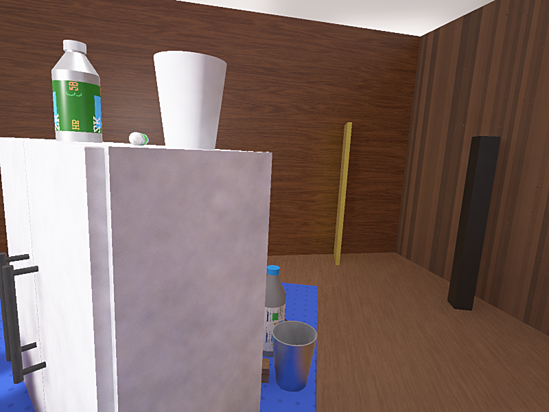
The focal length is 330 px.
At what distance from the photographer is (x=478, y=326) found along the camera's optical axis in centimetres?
237.2

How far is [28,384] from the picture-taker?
58.9 cm

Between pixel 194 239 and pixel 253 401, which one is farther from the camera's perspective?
pixel 253 401

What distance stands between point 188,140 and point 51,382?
366mm

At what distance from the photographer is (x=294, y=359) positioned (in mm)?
619

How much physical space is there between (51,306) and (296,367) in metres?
0.43

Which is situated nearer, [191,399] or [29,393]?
[191,399]

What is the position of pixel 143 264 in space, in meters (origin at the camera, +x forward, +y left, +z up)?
(0.288, 0.115, -0.051)

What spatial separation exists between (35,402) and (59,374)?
9.91 inches

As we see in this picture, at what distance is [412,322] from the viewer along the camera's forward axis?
2.38m

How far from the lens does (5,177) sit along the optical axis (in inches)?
22.19

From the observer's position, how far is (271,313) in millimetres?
726

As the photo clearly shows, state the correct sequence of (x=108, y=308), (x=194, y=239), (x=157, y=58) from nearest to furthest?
(x=108, y=308), (x=194, y=239), (x=157, y=58)

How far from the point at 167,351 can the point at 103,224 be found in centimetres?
14.1

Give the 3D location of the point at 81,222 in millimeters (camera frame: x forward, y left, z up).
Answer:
(270, 159, -13)

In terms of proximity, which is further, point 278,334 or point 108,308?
point 278,334

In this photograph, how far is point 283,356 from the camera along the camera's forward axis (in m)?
0.62

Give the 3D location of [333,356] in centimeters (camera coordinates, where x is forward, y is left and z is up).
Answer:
(193.8, -34.7, -89.1)

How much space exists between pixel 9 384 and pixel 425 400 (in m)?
1.73

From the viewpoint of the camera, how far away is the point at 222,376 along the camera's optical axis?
37.7 centimetres

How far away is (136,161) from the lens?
0.882ft

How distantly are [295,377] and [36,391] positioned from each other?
0.44 meters

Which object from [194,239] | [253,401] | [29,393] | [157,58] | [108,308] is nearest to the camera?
[108,308]
